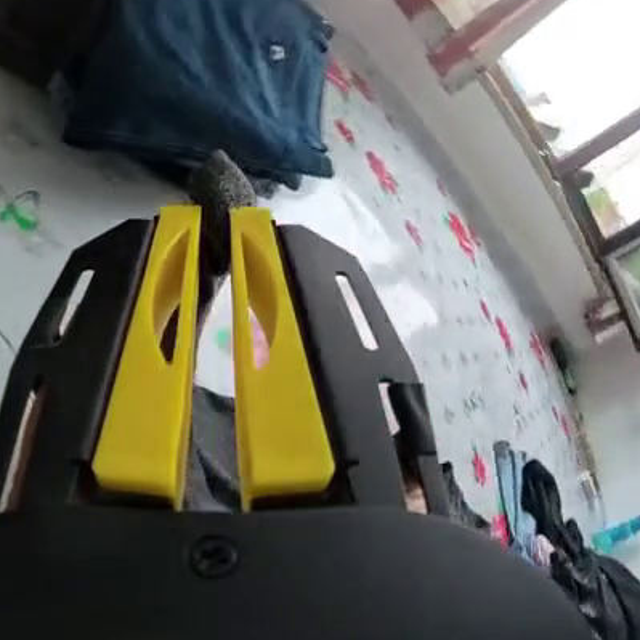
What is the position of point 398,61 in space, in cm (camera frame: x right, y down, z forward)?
(34.1, -95.8, 154.3)

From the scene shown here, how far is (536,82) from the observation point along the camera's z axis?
5.718 ft

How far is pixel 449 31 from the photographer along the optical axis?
140.4 cm

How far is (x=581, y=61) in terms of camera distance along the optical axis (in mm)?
1632

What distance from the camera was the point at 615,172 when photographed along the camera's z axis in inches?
77.85

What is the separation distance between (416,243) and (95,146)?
0.93 m

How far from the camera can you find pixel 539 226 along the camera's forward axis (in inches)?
75.64

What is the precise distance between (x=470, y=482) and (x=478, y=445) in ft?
0.40

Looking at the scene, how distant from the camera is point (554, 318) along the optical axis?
2.25 meters

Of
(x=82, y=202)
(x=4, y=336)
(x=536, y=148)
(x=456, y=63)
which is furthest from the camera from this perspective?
(x=536, y=148)

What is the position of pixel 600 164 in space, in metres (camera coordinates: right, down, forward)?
(1.425, -0.664, 1.961)

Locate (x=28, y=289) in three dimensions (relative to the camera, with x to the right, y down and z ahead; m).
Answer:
(-0.244, -0.016, 0.329)

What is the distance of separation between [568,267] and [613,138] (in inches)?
25.16

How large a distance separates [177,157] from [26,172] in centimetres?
16.1

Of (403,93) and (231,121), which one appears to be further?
(403,93)

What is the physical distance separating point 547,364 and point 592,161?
0.97m

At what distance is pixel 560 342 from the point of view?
7.664 feet

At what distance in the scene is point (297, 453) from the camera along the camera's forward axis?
0.07m

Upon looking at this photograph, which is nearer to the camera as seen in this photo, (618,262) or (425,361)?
(425,361)

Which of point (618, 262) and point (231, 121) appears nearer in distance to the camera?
point (231, 121)

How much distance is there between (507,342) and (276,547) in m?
1.65

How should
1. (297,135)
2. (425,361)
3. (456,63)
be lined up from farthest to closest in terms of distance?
(456,63) → (425,361) → (297,135)

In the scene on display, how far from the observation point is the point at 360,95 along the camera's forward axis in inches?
53.36
